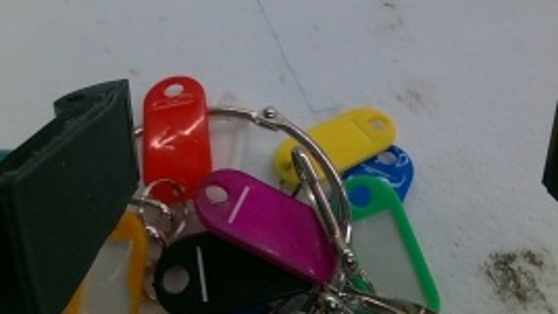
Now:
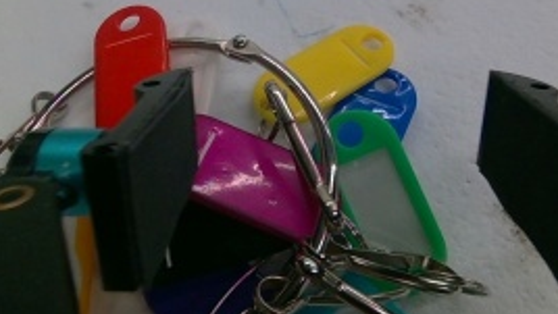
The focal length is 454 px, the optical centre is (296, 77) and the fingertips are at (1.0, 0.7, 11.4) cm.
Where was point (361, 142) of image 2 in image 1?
[369, 203]
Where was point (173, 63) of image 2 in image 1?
[209, 127]
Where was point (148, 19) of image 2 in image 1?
[191, 88]
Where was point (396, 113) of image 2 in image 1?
[396, 182]
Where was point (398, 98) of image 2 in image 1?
[398, 169]
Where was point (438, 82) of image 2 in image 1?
[431, 157]
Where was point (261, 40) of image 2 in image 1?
[284, 112]
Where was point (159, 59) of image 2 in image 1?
[198, 123]
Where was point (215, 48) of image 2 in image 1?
[245, 117]
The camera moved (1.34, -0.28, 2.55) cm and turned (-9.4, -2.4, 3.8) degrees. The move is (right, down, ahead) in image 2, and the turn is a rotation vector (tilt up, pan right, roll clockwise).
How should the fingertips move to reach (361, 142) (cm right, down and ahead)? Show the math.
Same point in image 1: (369, 203)
Lens distortion: small
With the camera's turn undone = (369, 203) rotated by (9.4, 2.4, -3.8) degrees = (392, 121)
Disparity in x = 392 - 361 = 31 px
Pixels from centre = 392 - 296 = 96 px
Depth = (focal length × move right - pixels from centre × move ahead) / disparity = (454 × 1.34 - 96 × 2.55) / 31 = (608.36 - 244.8) / 31 = 363.56 / 31 = 11.7 cm
Right of the camera = (x - centre x) × depth / focal length = (361 - 296) × 11.7 / 454 = 1.7 cm
Down from the camera = (y - centre y) × depth / focal length = (142 - 77) × 11.7 / 454 = 1.7 cm
From the fingertips = (right, down, depth) - fingertips = (1.7, 1.7, 11.7) - (1.0, 0.7, 11.4) = (0.7, 1.0, 0.3) cm
Between the fingers? maybe
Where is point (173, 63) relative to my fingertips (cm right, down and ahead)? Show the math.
Same point in image 1: (209, 127)
Lens distortion: small
With the camera's turn undone = (209, 127) rotated by (9.4, 2.4, -3.8) degrees = (230, 57)
Disparity in x = 230 - 173 = 57 px
Pixels from centre = 230 - 296 = -66 px
Depth = (focal length × move right - pixels from centre × move ahead) / disparity = (454 × 1.34 - (-66) × 2.55) / 57 = (608.36 - (-168.3)) / 57 = 776.66 / 57 = 13.6 cm
Right of the camera = (x - centre x) × depth / focal length = (173 - 296) × 13.6 / 454 = -3.7 cm
Down from the camera = (y - centre y) × depth / focal length = (63 - 77) × 13.6 / 454 = -0.4 cm
From the fingertips = (right, down, depth) - fingertips = (-3.7, -0.4, 13.6) - (1.0, 0.7, 11.4) = (-4.7, -1.1, 2.2) cm
Between the fingers? no
